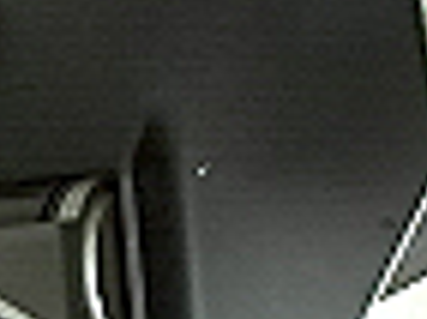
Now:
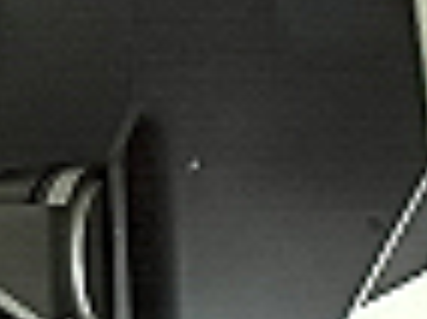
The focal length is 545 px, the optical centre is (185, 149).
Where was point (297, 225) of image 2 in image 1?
[309, 227]
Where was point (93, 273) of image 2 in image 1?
[108, 286]
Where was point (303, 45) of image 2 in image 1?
[308, 46]
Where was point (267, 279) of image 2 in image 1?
[282, 283]
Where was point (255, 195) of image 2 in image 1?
[266, 199]
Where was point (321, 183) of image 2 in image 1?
[332, 184]
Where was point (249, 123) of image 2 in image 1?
[257, 127]
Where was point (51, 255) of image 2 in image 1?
[66, 270]
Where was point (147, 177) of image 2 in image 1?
[158, 185]
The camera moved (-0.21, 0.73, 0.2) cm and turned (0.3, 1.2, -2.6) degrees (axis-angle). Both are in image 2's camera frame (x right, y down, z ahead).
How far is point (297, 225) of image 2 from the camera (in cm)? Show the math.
In image 1: (309, 227)
Lens distortion: small
With the camera's turn undone = (309, 227) rotated by (-0.3, -1.2, 2.6) degrees = (293, 235)
Shift in y = 235 - 225 = 10 px
Pixels from centre = 235 - 149 = 86 px
Depth = (focal length × move down - pixels from centre × move ahead) / shift = (545 × 0.73 - 86 × 0.2) / 10 = (397.85 - 17.2) / 10 = 380.65 / 10 = 38.1 cm
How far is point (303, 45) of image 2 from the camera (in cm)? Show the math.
In image 1: (308, 46)
Lens distortion: small
With the camera's turn undone = (308, 46) rotated by (-0.3, -1.2, 2.6) degrees = (300, 55)
Shift in y = 55 - 45 = 10 px
Pixels from centre = 55 - 149 = -94 px
Depth = (focal length × move down - pixels from centre × move ahead) / shift = (545 × 0.73 - (-94) × 0.2) / 10 = (397.85 - (-18.8)) / 10 = 416.65 / 10 = 41.7 cm
